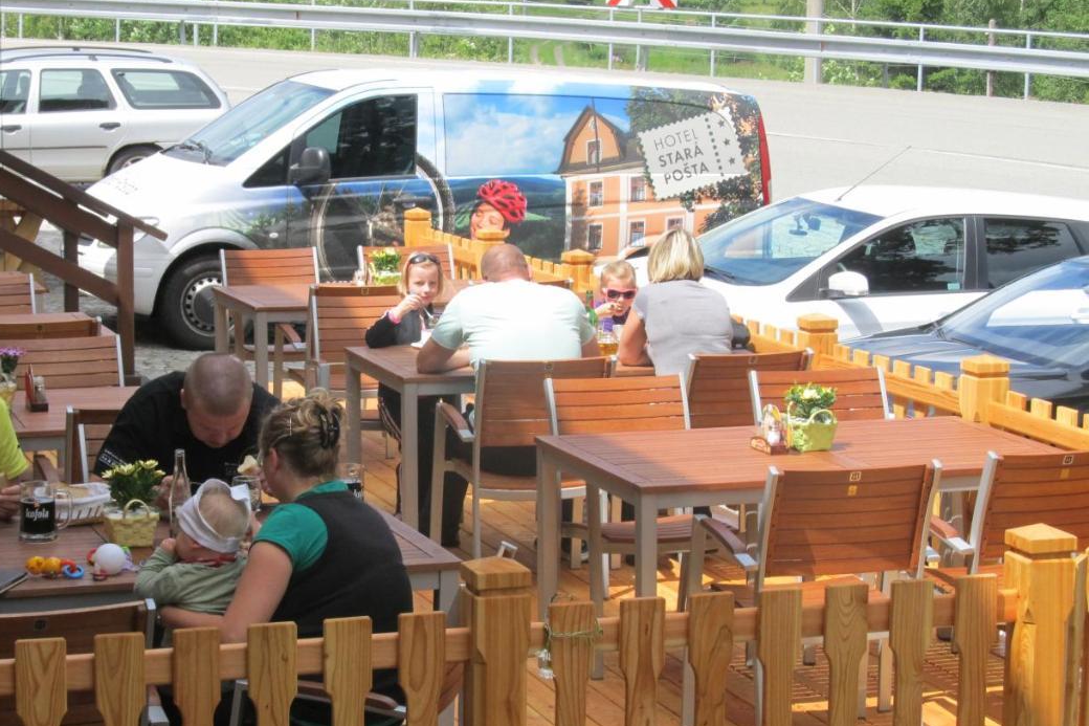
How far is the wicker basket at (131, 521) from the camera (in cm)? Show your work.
Opposite edges: (103, 523), (159, 523)
True size ≈ 15.6 cm
Size in pixels = 159 − 103 = 56 px
Focal length ≈ 1850 px
Depth = focal length × true size ÷ size in pixels = 1850 × 15.6 ÷ 56 = 515.4 cm
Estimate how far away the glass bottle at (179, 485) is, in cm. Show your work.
Opposite edges: (185, 452), (173, 532)
True size ≈ 23.7 cm
Size in pixels = √((185 − 173)² + (532 − 452)²) = 81 px
Depth = focal length × true size ÷ size in pixels = 1850 × 23.7 ÷ 81 = 541.3 cm
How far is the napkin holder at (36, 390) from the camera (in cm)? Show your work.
Opposite edges: (29, 368), (33, 412)
True size ≈ 16.7 cm
Size in pixels = √((33 − 29)² + (412 − 368)²) = 44 px
Depth = focal length × true size ÷ size in pixels = 1850 × 16.7 ÷ 44 = 702.2 cm
